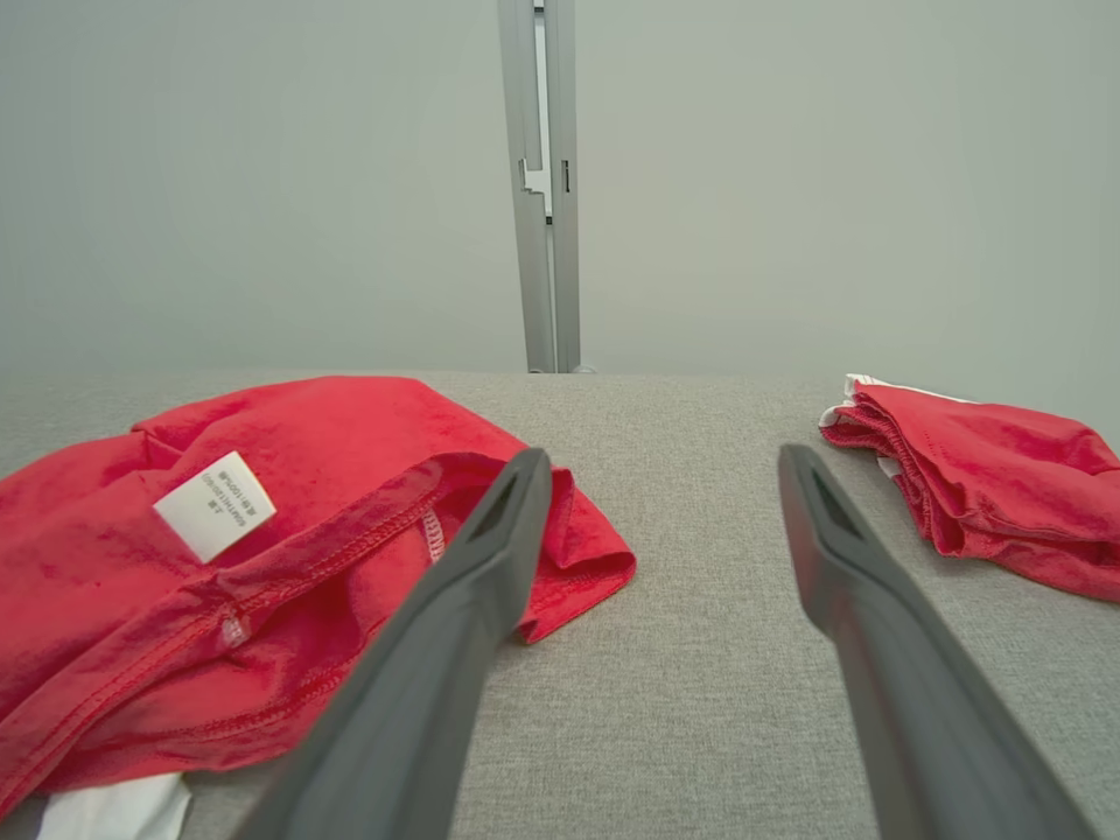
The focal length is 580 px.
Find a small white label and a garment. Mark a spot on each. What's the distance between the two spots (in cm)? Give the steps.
Small white label: at (215, 509), depth ~ 19.4 cm
Garment: at (111, 660), depth ~ 17.3 cm
Difference across the image ~ 4.9 cm
Depth difference = 19.4 - 17.3 = 2.1 cm
Distance = sqrt(difference across the image**2 + depth difference**2) = sqrt(4.9**2 + 2.1**2) = 5.3 cm
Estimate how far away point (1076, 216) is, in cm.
67.3
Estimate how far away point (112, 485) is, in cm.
19.8
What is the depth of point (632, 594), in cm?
26.6
